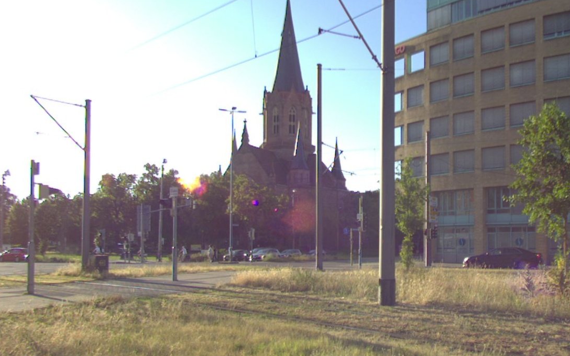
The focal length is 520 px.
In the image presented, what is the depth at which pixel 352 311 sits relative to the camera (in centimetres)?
1060

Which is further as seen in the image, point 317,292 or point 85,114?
point 85,114

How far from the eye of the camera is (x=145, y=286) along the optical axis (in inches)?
721

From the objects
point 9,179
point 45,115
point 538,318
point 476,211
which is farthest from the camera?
point 9,179

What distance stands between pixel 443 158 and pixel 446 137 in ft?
6.60

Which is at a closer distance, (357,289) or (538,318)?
(538,318)

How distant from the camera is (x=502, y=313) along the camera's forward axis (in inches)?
384

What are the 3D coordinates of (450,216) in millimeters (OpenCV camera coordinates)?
(16613, 3698, 50546)

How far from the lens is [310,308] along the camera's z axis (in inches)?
453

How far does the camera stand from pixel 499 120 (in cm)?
4521

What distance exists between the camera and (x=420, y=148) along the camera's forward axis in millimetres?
50928

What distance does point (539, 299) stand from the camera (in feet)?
32.0

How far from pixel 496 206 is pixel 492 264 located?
16307 mm

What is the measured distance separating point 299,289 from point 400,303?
4.04 metres

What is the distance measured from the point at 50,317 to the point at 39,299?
155 inches

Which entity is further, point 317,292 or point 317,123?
point 317,123

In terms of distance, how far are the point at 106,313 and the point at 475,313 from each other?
24.6 feet

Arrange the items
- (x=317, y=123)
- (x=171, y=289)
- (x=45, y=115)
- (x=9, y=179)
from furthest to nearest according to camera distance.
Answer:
1. (x=9, y=179)
2. (x=317, y=123)
3. (x=45, y=115)
4. (x=171, y=289)

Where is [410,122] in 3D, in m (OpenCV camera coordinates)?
(12.75, -5.44, 52.22)

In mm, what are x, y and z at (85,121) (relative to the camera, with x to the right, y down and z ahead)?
(-8256, -2229, 23588)

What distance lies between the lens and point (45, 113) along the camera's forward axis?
22.6 meters

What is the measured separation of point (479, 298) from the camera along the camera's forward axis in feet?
34.1

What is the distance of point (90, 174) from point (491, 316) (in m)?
18.7
